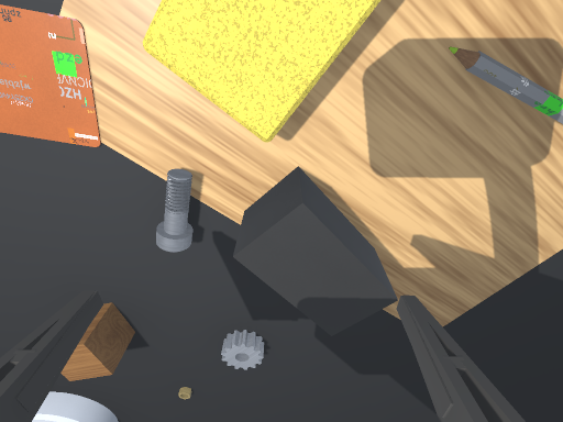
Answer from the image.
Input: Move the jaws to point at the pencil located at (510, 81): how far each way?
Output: Right by 106 mm / up by 60 mm.
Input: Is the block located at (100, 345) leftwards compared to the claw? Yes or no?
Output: Yes.
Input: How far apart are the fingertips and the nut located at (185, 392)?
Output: 209 mm.
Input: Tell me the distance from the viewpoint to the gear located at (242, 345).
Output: 200 mm.
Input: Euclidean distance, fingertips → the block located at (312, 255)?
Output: 39 mm.
